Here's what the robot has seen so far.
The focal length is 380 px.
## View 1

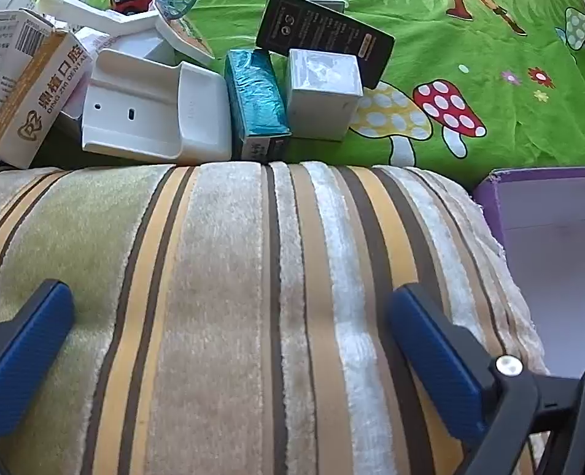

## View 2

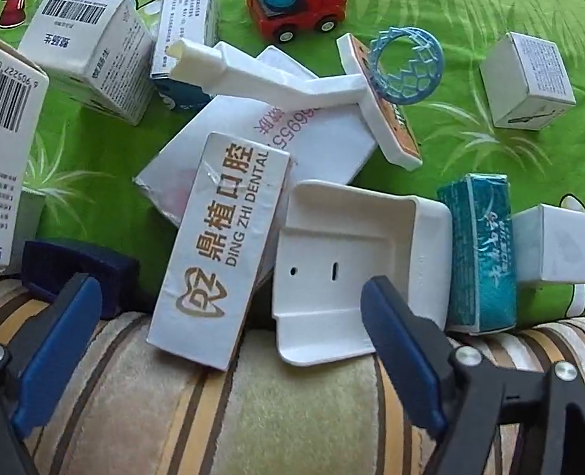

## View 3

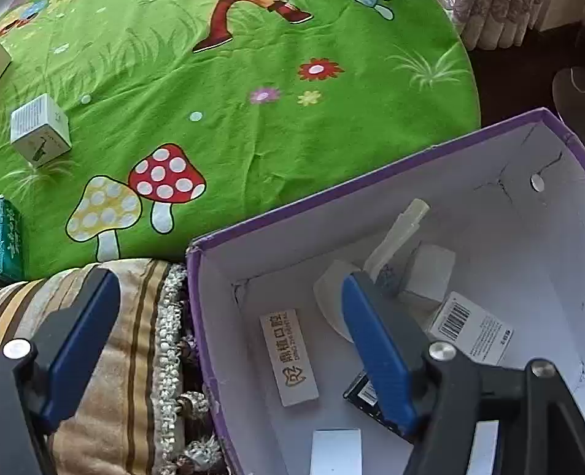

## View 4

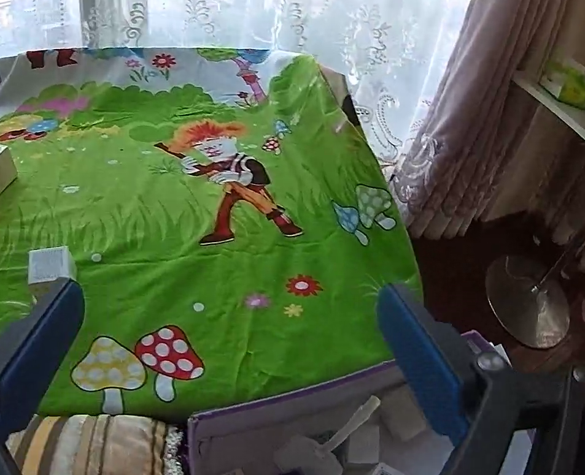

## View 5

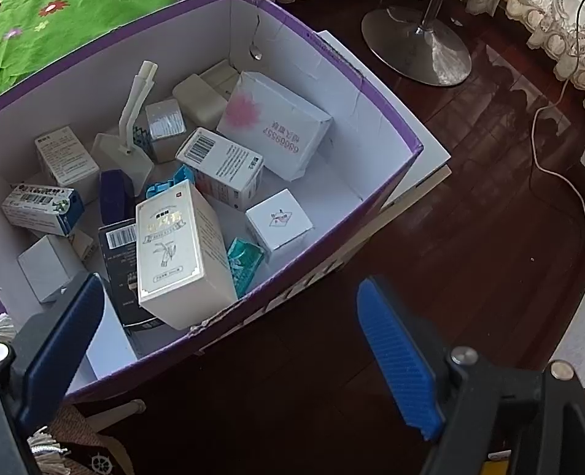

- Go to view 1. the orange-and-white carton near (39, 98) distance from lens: 156 millimetres
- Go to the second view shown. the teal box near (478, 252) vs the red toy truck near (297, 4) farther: The red toy truck
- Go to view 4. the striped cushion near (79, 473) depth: 177 millimetres
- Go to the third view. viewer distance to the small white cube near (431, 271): 288 millimetres
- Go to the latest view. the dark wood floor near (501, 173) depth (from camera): 1054 millimetres
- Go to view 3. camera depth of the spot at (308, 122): 269 millimetres
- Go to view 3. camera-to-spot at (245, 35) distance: 314 millimetres
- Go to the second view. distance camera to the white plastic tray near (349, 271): 155 millimetres
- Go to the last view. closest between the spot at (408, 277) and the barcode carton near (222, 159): The barcode carton near (222, 159)
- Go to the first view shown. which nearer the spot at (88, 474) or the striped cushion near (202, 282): The spot at (88, 474)
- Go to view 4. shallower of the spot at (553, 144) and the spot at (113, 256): The spot at (113, 256)
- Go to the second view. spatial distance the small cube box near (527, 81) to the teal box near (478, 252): 94 millimetres
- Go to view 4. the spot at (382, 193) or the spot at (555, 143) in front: The spot at (382, 193)
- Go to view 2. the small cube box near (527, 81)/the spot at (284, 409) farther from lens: The small cube box near (527, 81)
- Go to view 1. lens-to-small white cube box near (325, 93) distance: 191 millimetres
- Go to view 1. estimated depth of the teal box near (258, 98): 197 millimetres
